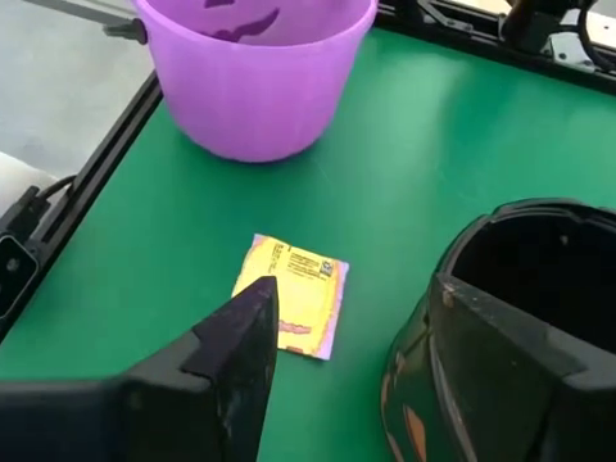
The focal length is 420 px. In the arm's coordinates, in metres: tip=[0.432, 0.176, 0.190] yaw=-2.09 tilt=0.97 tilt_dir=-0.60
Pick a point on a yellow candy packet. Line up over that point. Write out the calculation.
Yellow candy packet: at (308, 273)
Spot straight below the gripper: (292, 426)
Offset right in the image ≈ 0.007 m
Offset up in the image ≈ 0.104 m
Image right, in the arm's axes = (cos(yaw), sin(yaw)) = (cos(-2.09), sin(-2.09)) = (-0.496, -0.868)
Image up, in the arm's axes = (-sin(yaw), cos(yaw)) = (0.868, -0.496)
Move = offset right · image right + offset up · image up = 0.007 · (-0.496, -0.868) + 0.104 · (0.868, -0.496) = (0.087, -0.058) m
Goal = tip + move = (0.432, 0.176) + (0.087, -0.058) = (0.519, 0.118) m
Length of the move = √(0.087² + (-0.058)²) = 0.105 m
Lined up to begin with (within 0.02 m)? 0.105 ≥ 0.02, so no
